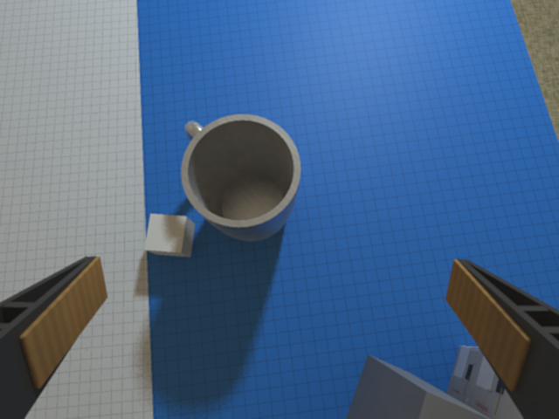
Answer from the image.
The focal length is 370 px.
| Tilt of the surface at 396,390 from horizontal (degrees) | 90 deg |
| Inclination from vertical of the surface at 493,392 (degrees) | 14 deg |
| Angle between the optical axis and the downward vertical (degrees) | 14 deg |
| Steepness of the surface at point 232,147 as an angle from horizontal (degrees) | 88 deg |
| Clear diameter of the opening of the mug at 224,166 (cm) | 6.9 centimeters |
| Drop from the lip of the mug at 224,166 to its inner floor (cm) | 9.5 centimeters |
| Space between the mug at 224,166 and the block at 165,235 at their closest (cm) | 1.9 centimeters |
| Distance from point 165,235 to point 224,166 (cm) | 7.4 centimeters |
